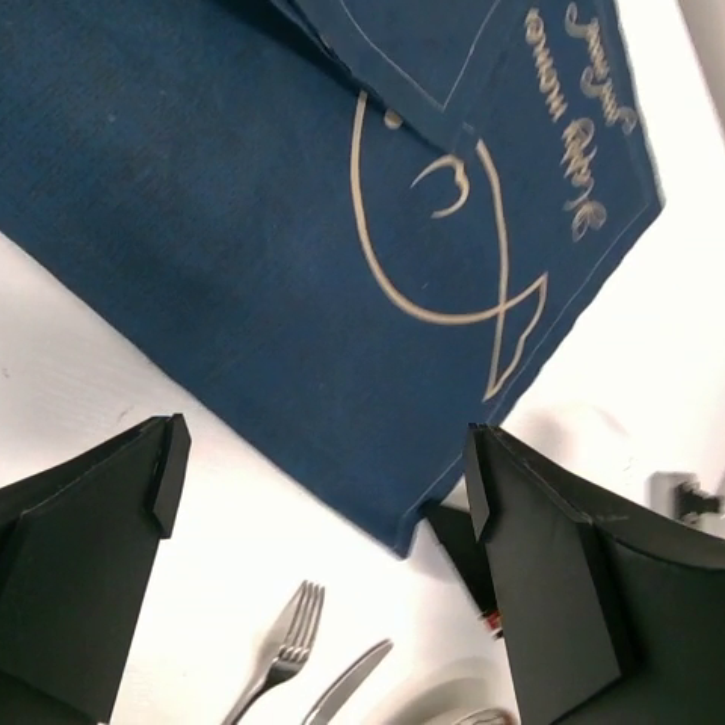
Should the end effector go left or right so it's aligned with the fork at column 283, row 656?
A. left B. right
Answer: A.
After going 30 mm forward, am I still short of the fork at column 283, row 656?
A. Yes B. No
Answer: B.
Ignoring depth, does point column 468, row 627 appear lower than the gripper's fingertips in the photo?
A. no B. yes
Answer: B.
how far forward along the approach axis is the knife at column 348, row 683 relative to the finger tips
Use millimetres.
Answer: 13 mm.
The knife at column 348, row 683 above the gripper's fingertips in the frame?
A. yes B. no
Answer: B.
